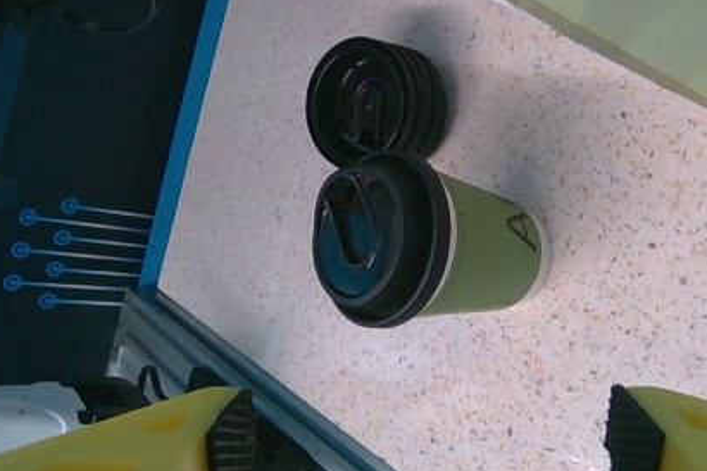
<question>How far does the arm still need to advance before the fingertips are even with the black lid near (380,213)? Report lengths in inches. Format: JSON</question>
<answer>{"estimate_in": 8.3}</answer>
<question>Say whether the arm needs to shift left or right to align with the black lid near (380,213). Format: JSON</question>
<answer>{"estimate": "left"}</answer>
